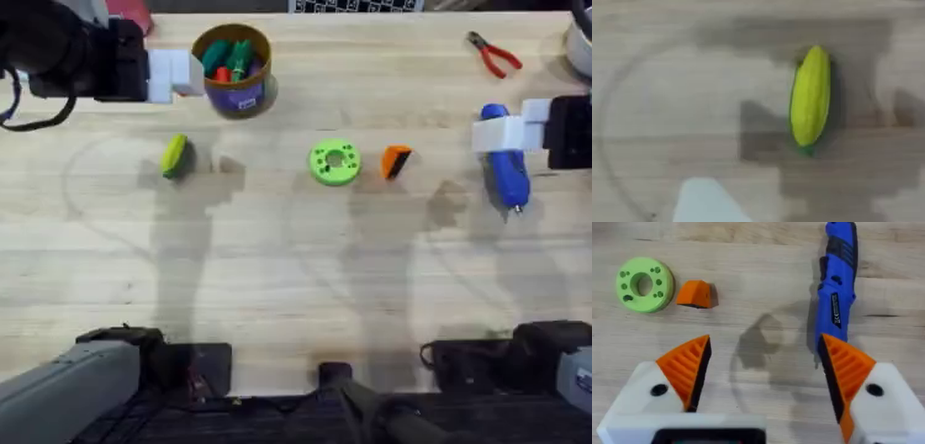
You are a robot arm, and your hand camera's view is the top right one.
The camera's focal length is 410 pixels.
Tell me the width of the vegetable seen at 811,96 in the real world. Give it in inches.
1.4 in
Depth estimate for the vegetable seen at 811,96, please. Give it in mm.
355 mm
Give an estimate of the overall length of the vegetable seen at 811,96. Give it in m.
0.088 m
